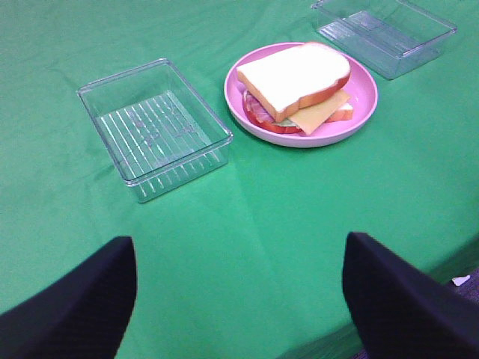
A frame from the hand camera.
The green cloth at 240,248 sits thirty-nine centimetres from the camera.
